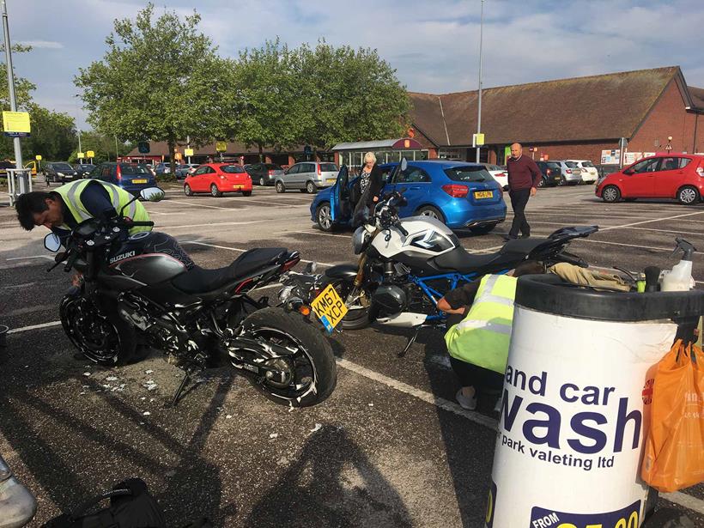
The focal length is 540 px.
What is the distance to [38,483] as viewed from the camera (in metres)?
2.80

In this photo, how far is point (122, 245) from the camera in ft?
12.2

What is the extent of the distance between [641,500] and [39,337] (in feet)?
16.5

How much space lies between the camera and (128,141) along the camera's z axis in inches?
1476

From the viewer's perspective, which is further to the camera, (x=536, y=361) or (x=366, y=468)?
(x=366, y=468)

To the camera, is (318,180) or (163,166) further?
(163,166)

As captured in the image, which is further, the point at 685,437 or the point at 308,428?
the point at 308,428

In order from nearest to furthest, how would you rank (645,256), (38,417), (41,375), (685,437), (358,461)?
(685,437)
(358,461)
(38,417)
(41,375)
(645,256)

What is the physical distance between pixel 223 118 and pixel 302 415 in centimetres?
3741

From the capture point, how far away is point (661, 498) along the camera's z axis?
8.63ft

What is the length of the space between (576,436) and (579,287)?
525mm

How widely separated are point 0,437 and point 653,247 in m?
10.2

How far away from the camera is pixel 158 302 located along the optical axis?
361 cm

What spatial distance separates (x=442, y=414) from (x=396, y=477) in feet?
2.56

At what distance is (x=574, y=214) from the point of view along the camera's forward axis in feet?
52.4

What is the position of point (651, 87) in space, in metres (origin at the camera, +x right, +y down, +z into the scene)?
(24.16, -14.28, 43.91)

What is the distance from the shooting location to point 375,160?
33.7 feet

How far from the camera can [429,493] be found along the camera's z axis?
2686mm

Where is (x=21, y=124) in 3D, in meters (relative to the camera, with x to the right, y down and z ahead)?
(-11.36, -4.78, 18.67)

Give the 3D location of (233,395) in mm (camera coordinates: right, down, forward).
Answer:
(-835, 922, 3816)

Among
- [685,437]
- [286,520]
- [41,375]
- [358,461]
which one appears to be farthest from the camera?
[41,375]

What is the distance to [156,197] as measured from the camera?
4203mm

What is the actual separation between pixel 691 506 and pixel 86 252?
3814 mm
